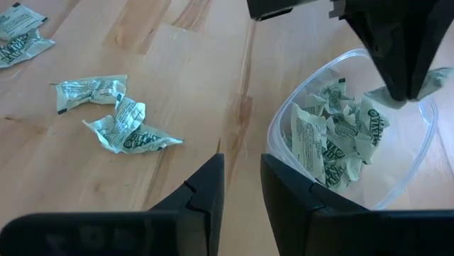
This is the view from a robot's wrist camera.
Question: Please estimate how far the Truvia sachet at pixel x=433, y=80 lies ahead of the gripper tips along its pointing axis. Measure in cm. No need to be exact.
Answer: approx. 5 cm

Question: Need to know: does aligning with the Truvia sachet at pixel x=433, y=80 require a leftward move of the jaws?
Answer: no

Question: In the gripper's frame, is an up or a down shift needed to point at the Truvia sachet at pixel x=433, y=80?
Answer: up

